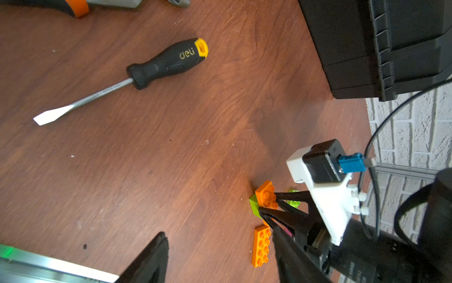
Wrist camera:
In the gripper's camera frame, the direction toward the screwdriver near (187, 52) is up.
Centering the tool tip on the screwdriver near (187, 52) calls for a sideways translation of 4 centimeters left.
